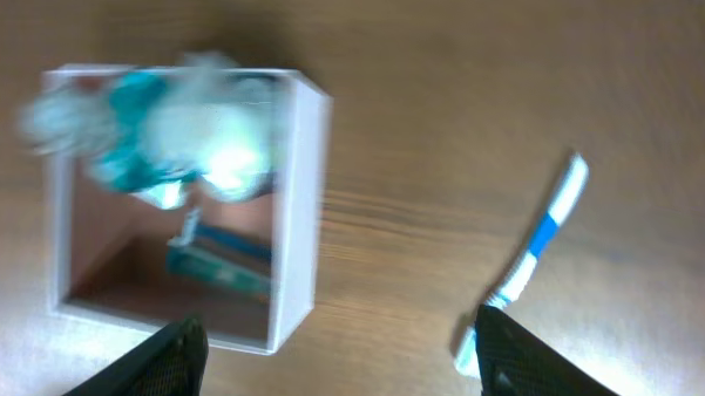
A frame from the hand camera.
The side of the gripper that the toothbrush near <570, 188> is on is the right.
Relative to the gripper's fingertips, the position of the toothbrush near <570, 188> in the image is higher.
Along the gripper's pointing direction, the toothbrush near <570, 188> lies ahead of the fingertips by 19.0 centimeters.
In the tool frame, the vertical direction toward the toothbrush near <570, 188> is down.
